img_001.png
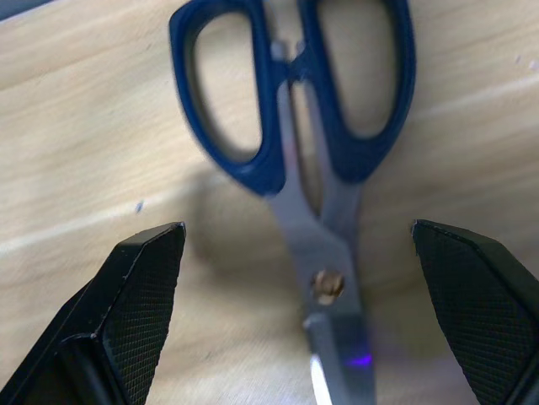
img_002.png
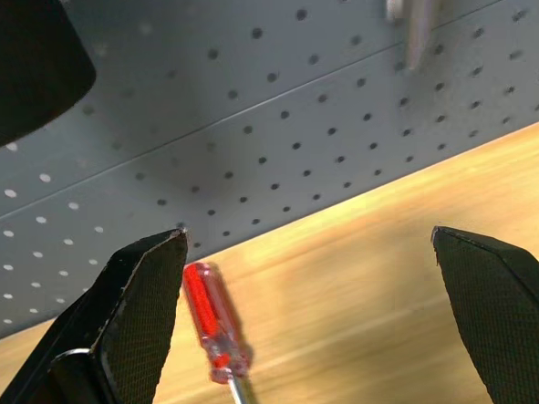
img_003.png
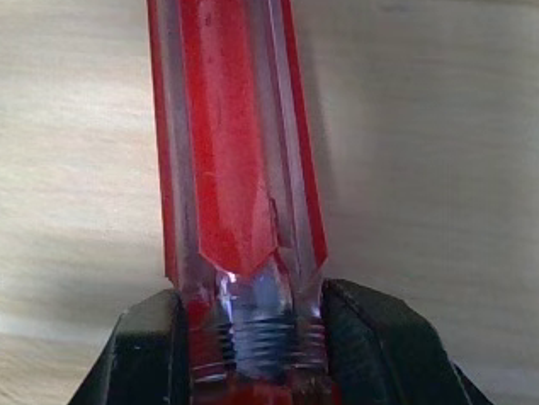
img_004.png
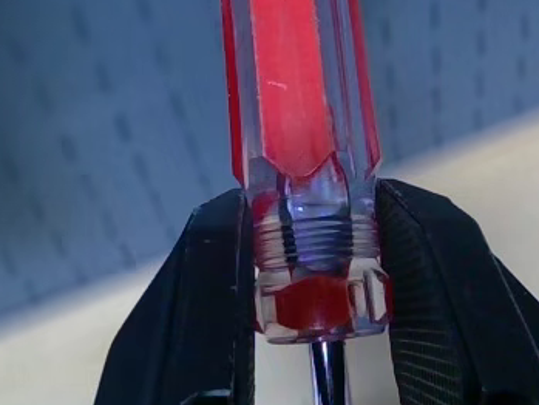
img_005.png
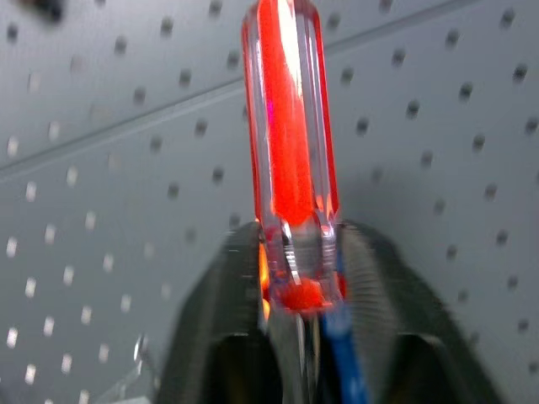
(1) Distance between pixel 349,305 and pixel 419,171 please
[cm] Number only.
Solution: 11.9
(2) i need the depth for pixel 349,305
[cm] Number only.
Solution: 7.8
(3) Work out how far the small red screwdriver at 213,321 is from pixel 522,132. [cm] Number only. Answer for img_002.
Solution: 25.3
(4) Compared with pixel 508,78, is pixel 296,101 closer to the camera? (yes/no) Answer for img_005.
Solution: yes
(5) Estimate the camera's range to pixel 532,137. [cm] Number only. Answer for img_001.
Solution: 10.9
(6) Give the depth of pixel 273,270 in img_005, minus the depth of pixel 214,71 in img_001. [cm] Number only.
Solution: -3.4
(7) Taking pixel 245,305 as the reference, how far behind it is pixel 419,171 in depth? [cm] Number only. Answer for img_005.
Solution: 10.8
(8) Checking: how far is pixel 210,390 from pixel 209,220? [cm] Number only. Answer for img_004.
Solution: 3.0
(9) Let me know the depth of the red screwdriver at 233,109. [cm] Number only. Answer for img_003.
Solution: 10.0
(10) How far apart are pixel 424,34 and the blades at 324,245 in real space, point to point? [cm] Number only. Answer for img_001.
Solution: 8.5
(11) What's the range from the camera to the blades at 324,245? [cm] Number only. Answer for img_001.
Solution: 10.6
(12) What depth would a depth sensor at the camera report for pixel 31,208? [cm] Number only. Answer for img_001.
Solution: 13.4
